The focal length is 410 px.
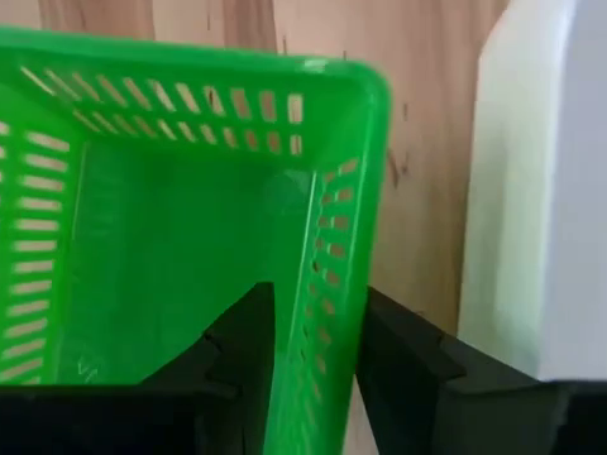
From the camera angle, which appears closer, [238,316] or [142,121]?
[238,316]

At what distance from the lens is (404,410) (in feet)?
0.23

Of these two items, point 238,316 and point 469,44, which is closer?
point 238,316

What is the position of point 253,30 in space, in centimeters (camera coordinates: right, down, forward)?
(-1.9, -7.3, 15.1)

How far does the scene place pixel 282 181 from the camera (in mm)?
148

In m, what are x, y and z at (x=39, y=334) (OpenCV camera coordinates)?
(-0.097, 0.039, 0.143)

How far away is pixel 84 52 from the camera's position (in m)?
0.09

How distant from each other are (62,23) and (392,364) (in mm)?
169

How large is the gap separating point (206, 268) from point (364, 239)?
0.08 metres

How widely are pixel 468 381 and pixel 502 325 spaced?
0.289 feet

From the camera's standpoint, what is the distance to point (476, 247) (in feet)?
0.48

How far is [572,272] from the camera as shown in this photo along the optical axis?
14.7 cm

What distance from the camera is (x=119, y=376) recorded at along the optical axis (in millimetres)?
151

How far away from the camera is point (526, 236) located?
124 mm

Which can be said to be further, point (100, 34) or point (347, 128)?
point (100, 34)

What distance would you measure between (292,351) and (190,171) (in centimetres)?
7.5

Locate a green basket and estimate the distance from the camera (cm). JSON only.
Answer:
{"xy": [123, 201], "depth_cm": 14.9}

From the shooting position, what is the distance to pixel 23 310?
0.13 meters
